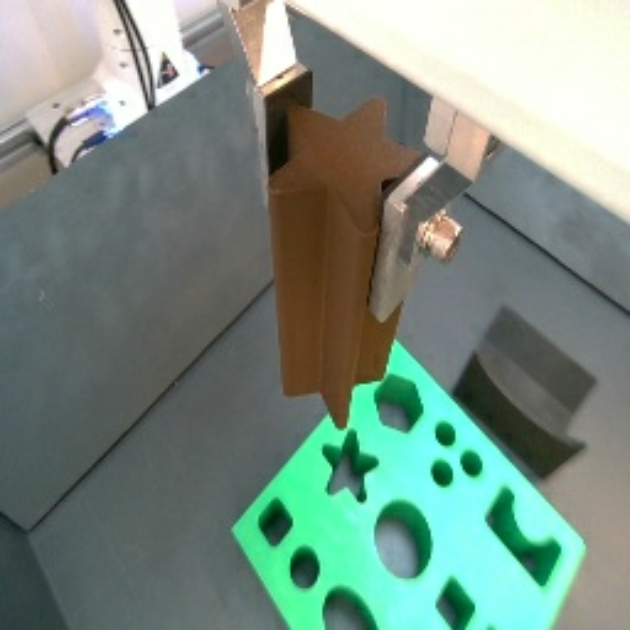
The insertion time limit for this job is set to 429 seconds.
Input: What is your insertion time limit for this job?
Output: The insertion time limit is 429 seconds.
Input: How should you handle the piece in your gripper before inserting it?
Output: Align its points with the matching hole.
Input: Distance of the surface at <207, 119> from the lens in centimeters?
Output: 41.3
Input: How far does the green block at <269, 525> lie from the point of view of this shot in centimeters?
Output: 38.7
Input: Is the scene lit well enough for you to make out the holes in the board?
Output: Yes, the lighting is bright enough to see the holes clearly.
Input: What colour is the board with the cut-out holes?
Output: The board with the cut-out holes is bright green.
